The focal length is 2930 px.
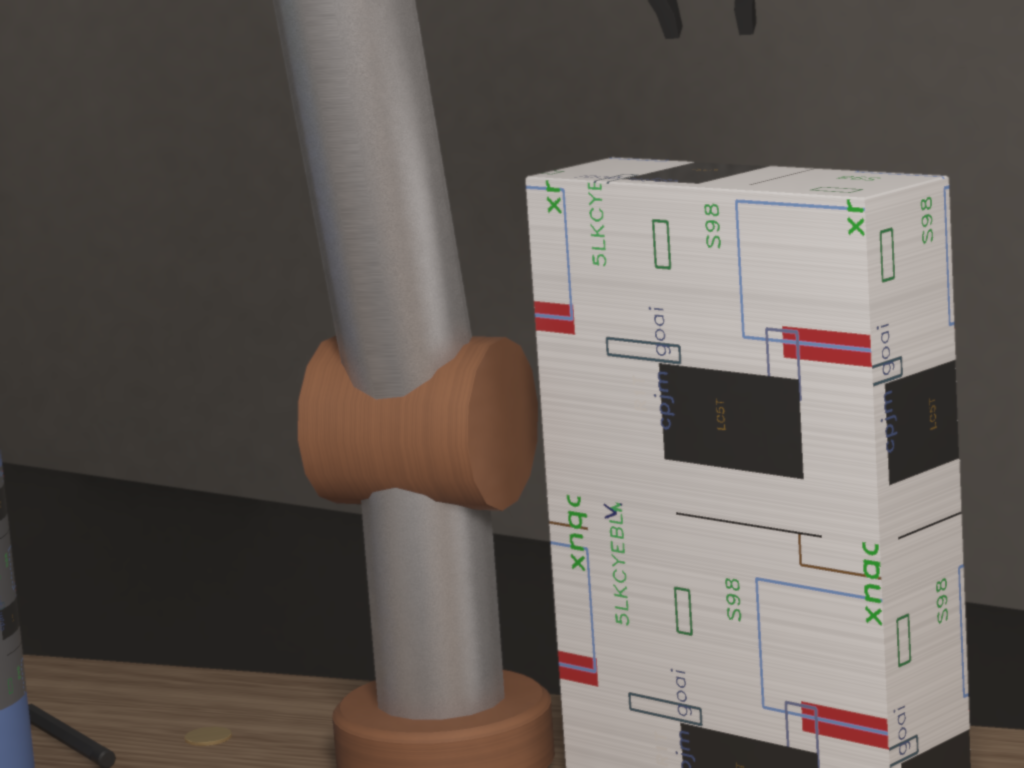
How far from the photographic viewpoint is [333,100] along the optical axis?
1.29 meters

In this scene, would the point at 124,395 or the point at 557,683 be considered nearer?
the point at 557,683

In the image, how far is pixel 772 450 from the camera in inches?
49.31

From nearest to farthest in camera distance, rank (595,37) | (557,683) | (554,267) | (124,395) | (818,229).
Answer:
(818,229)
(554,267)
(557,683)
(595,37)
(124,395)

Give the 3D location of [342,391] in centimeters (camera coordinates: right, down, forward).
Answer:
(-7.8, 0.3, 135.3)

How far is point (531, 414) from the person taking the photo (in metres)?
1.39

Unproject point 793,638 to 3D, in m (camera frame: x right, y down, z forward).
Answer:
(0.122, 0.110, 1.266)

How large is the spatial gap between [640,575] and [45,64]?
3.52 m

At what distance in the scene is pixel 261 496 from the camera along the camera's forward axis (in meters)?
4.59

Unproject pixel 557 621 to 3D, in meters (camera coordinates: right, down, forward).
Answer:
(0.021, 0.110, 1.362)

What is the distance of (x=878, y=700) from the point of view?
124.1cm

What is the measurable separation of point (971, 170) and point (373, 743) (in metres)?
2.43

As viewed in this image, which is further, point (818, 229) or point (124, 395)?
point (124, 395)

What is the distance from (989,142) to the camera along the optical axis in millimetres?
3642

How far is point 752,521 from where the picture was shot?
126.8cm

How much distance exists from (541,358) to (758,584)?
149mm

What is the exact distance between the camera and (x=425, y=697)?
1.38m

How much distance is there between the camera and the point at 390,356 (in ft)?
4.37

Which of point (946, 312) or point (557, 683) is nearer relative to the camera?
point (946, 312)

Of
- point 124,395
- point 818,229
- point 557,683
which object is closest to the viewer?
point 818,229

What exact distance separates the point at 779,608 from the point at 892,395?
0.11 meters

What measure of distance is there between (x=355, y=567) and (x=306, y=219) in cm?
56.7

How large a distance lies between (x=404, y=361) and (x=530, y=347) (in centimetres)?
285.0
